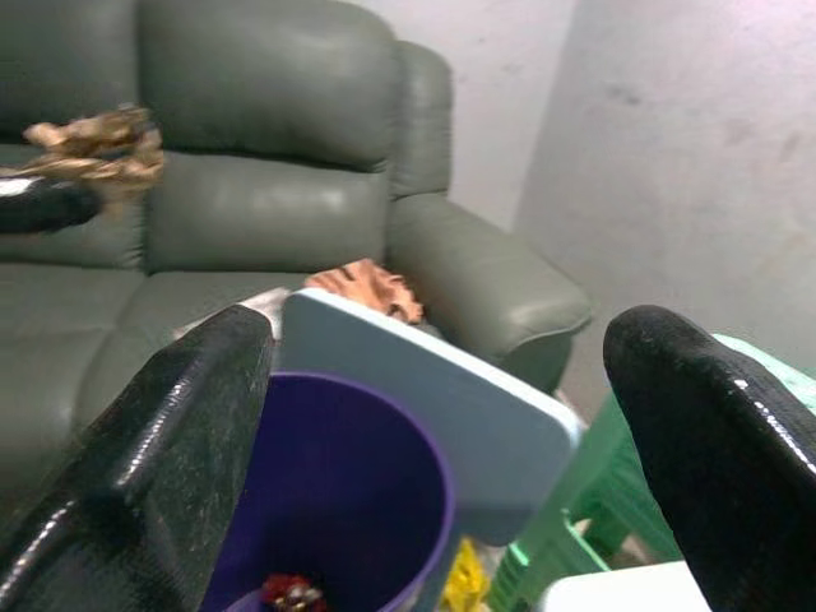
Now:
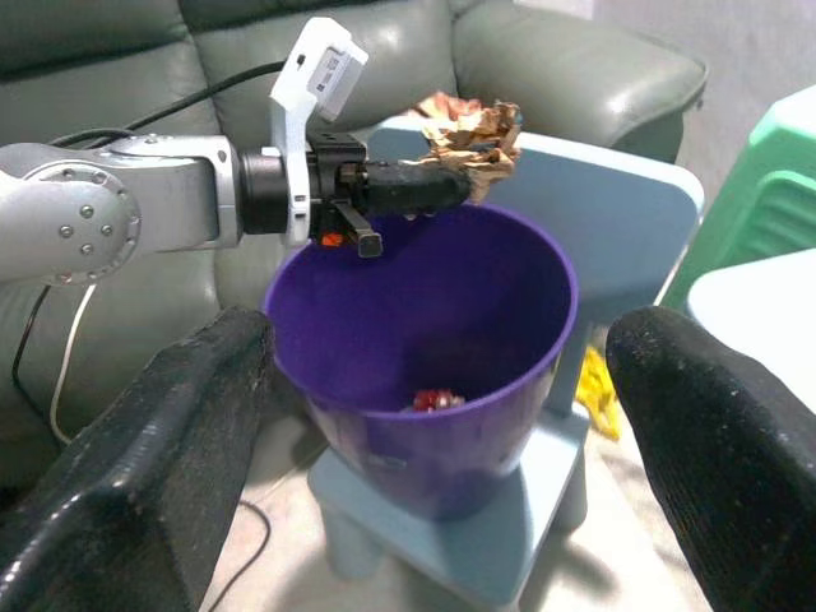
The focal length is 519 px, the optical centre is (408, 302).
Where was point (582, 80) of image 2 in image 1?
[492, 286]
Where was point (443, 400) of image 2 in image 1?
[296, 590]
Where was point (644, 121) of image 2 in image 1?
[540, 336]
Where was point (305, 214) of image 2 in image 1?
hidden
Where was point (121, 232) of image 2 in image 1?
out of view
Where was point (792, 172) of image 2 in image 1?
hidden
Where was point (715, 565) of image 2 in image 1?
on the gripper
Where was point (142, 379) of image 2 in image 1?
on the gripper
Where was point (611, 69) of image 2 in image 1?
[518, 282]
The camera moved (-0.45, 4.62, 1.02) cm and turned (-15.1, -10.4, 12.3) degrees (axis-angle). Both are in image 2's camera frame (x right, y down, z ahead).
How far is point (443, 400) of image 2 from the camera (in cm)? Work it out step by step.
Match in image 1: (296, 590)
Lens distortion: small
With the camera's turn undone = (296, 590) rotated by (15.1, 10.4, -12.3) degrees = (441, 434)
Disparity in y = 434 − 400 = 34 px
Pixels from centre = 434 − 302 = 132 px
Depth = (focal length × move down − pixels from centre × move ahead) / disparity = (519 × 4.62 − 132 × 1.02) / 34 = (2397.78 − 134.64) / 34 = 2263.14 / 34 = 66.6 cm
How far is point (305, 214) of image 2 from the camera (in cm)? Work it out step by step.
Match in image 1: hidden, so can't triangulate
Estimated depth ≈ 27.5 cm
